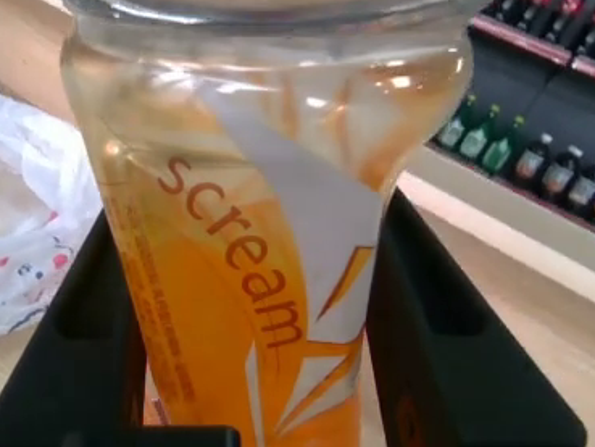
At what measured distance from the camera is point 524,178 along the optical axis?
178.3 centimetres

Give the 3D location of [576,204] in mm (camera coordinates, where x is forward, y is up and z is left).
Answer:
(1735, 62, -836)

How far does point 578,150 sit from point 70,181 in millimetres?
1772

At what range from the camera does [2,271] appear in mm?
283

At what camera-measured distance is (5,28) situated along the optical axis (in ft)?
1.868

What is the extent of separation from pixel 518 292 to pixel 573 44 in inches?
60.13

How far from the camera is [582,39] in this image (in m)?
1.683

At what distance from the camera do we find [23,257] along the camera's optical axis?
29.5cm

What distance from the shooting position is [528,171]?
5.817ft

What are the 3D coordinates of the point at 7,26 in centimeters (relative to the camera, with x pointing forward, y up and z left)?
(56.8, 23.7, 34.8)

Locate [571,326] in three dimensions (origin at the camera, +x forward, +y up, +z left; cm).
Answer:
(44.1, -7.9, -20.7)

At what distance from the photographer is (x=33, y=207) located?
0.369 m

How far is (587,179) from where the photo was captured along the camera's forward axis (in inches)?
68.02

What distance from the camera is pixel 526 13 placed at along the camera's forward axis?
5.592 ft
